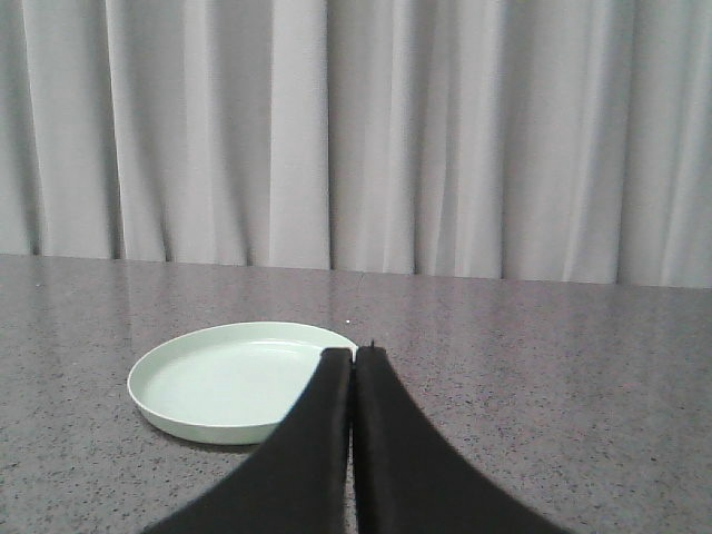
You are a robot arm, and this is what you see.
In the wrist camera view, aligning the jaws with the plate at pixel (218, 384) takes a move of 108 mm left and 191 mm down.
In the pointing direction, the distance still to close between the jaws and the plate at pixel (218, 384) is 272 mm.
